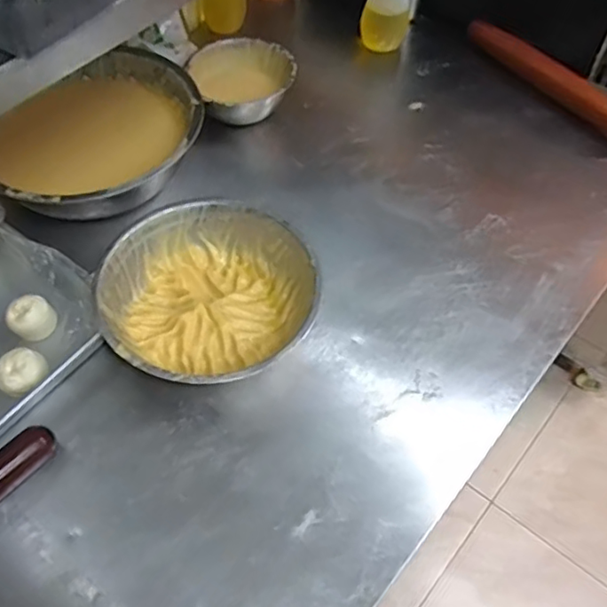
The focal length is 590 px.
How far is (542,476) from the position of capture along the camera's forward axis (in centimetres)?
154.2

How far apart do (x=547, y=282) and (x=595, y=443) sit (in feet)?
3.26

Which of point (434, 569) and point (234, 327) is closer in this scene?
point (234, 327)

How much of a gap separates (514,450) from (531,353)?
0.96 meters

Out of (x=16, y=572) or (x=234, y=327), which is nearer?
(x=16, y=572)

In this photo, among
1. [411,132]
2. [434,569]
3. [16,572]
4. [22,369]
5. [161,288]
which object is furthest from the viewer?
[434,569]

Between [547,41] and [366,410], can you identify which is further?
[547,41]

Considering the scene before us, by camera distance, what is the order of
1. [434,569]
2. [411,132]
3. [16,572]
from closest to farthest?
1. [16,572]
2. [411,132]
3. [434,569]

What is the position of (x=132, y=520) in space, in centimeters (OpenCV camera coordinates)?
(-17.1, 21.8, 57.0)

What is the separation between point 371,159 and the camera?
899 mm

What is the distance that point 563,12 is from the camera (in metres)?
0.99

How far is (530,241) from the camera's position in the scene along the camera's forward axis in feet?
2.66

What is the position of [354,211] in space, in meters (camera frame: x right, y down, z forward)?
(0.068, -0.127, 0.844)

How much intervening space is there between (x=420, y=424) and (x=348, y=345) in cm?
12.1

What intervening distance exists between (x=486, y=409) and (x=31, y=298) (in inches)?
20.84

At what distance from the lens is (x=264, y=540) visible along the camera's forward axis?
0.57 metres

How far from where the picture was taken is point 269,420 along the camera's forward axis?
0.65m

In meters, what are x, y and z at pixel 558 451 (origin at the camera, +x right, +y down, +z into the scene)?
(0.643, 0.379, 1.574)

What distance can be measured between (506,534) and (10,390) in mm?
1253

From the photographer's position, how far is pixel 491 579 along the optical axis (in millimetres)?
1391

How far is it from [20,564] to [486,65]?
3.240ft

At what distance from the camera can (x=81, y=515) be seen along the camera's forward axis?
1.869ft

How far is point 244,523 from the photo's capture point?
57.6 centimetres
